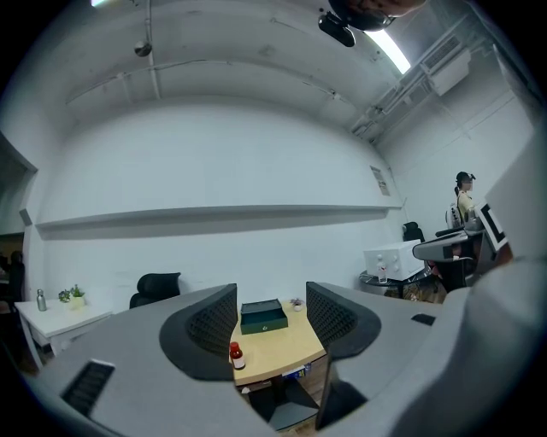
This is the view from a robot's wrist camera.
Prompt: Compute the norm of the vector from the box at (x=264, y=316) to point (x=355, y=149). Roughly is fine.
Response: 2598 mm

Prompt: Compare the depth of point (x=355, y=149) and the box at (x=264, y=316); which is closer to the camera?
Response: the box at (x=264, y=316)

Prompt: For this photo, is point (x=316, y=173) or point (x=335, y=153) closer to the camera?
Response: point (x=316, y=173)

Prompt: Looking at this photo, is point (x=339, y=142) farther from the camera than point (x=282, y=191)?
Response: yes

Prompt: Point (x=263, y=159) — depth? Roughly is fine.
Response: 1098 mm

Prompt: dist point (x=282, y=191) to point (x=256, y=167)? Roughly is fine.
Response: 299 mm

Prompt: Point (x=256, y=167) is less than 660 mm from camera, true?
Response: no

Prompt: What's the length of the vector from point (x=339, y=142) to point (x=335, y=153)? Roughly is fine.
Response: 418 mm

